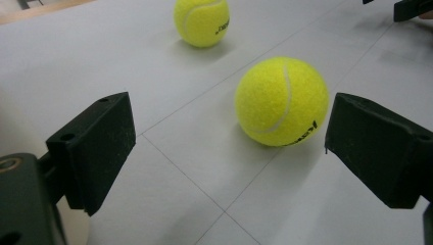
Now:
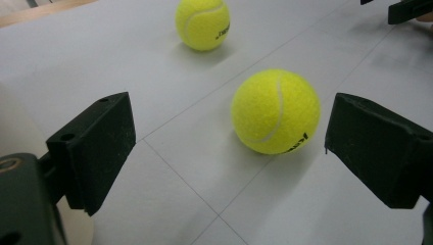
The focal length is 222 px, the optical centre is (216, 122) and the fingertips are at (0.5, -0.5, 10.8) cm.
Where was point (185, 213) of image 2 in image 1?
[188, 210]
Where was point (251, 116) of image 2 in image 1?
[257, 104]
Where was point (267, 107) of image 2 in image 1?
[274, 94]
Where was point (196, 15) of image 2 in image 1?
[195, 9]
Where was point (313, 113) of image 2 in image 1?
[322, 100]
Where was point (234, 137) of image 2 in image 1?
[238, 130]
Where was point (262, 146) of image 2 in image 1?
[270, 136]
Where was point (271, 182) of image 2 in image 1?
[278, 175]
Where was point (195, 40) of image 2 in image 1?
[194, 35]
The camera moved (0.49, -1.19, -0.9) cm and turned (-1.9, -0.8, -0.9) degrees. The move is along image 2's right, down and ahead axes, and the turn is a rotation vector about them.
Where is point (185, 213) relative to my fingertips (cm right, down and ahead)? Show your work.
Same point in image 1: (188, 210)
Lens distortion: small
With the camera's turn undone = (188, 210) rotated by (1.9, 0.8, 0.9) degrees = (190, 201)
Parallax in y = 201 - 213 = -12 px
Pixels from centre = 201 - 122 = 79 px
Depth = (focal length * move down - pixels from centre * move ahead) / parallax = (222 * (-1.19) - 79 * (-0.9)) / (-12) = (-264.18 - (-71.1)) / (-12) = -193.08 / (-12) = 16.1 cm
Right of the camera = (x - centre x) * depth / focal length = (185 - 216) * 16.1 / 222 = -2.2 cm
Down from the camera = (y - centre y) * depth / focal length = (213 - 122) * 16.1 / 222 = 6.6 cm
Offset = (right, down, depth) - fingertips = (-2.2, 6.6, 16.1) - (0.5, -0.5, 10.8) = (-2.7, 7.1, 5.3) cm
Between the fingers? no
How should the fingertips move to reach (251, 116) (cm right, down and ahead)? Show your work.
Same point in image 1: (257, 104)
Lens distortion: small
With the camera's turn undone = (257, 104) rotated by (1.9, 0.8, 0.9) degrees = (261, 97)
Parallax in y = 97 - 116 = -19 px
Pixels from centre = 97 - 122 = -25 px
Depth = (focal length * move down - pixels from centre * move ahead) / parallax = (222 * (-1.19) - (-25) * (-0.9)) / (-19) = (-264.18 - 22.5) / (-19) = -286.68 / (-19) = 15.1 cm
Right of the camera = (x - centre x) * depth / focal length = (251 - 216) * 15.1 / 222 = 2.4 cm
Down from the camera = (y - centre y) * depth / focal length = (116 - 122) * 15.1 / 222 = -0.4 cm
Offset = (right, down, depth) - fingertips = (2.4, -0.4, 15.1) - (0.5, -0.5, 10.8) = (1.9, 0.1, 4.3) cm
Between the fingers? no
